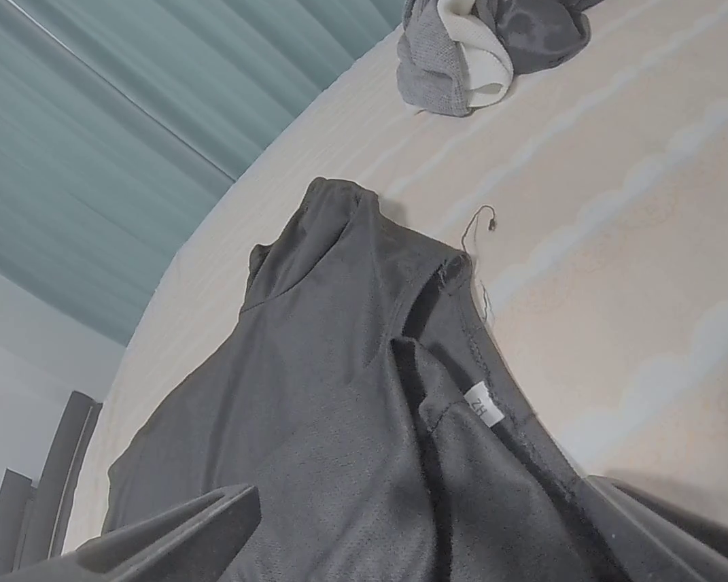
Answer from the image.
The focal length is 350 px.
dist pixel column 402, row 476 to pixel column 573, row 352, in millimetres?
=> 80 millimetres
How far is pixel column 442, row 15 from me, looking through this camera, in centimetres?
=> 24 centimetres
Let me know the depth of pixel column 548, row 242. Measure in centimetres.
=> 15 centimetres
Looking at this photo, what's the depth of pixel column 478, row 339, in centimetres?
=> 15 centimetres
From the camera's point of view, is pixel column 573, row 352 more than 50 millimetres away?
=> Yes
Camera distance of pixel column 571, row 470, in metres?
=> 0.09 metres
